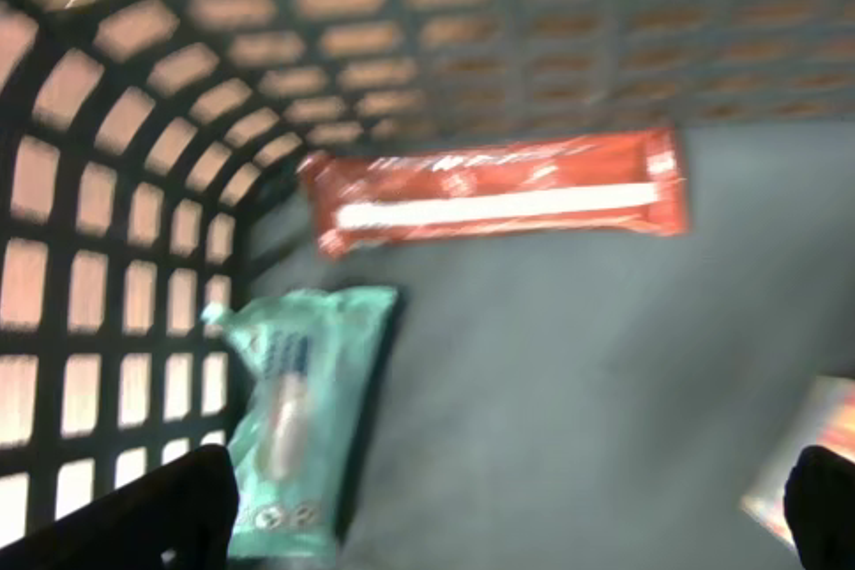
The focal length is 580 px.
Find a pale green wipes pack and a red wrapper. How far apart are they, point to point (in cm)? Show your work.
Pale green wipes pack: at (306, 334), depth ≈ 24.8 cm
Red wrapper: at (597, 180), depth ≈ 26.9 cm
Gap in the image plane ≈ 14.7 cm
Depth gap = 26.9 - 24.8 = 2.1 cm
Total distance = √(gap in the image plane² + depth gap²) = √(14.7² + 2.1²) = 14.8 cm
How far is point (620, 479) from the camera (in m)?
0.265
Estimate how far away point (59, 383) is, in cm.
18.4
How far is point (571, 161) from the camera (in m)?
0.270
